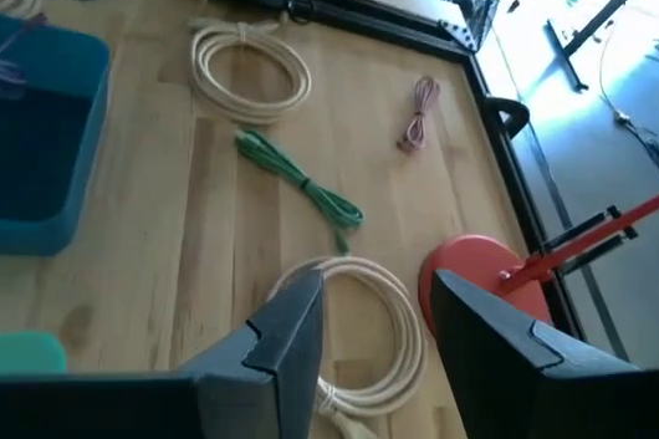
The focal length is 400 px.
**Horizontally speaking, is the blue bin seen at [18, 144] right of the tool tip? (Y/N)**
N

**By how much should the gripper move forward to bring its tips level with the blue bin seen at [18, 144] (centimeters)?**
24.4 centimeters

